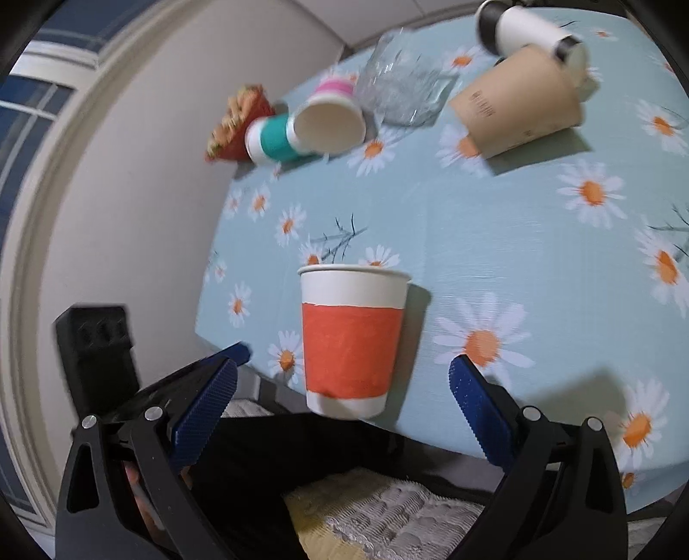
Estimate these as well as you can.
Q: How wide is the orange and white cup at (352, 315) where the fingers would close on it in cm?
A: 5.9
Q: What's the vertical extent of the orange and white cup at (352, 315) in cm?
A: 7.0
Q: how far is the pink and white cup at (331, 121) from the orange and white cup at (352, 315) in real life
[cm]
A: 20.2
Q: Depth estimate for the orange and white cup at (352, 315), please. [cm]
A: 14.6
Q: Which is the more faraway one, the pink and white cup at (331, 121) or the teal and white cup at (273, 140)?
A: teal and white cup
